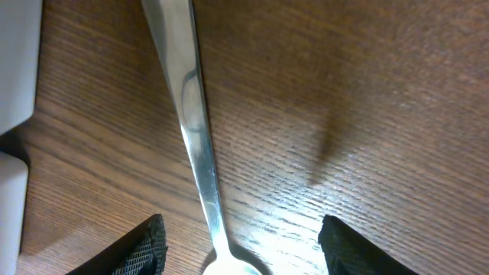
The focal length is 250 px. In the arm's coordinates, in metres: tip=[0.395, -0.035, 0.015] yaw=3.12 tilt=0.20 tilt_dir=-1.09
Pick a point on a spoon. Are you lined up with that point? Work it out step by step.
Spoon: at (169, 12)
Going straight down, the gripper lands at: (247, 197)
Error right in the image: about -0.031 m
Error up in the image: about 0.080 m
Image right, in the arm's axes = (cos(yaw), sin(yaw)) = (cos(3.12), sin(3.12)) = (-1.000, 0.022)
Image up, in the arm's axes = (-sin(yaw), cos(yaw)) = (-0.022, -1.000)
Move = error right * image right + error up * image up = -0.031 * (-1.000, 0.022) + 0.080 * (-0.022, -1.000) = (0.029, -0.081) m
Goal = tip + move = (0.395, -0.035) + (0.029, -0.081) = (0.424, -0.116) m
Distance to move = sqrt(0.029^2 + (-0.081)^2) = 0.086 m
Lined up (within 0.02 m)? 0.086 >= 0.02, so no
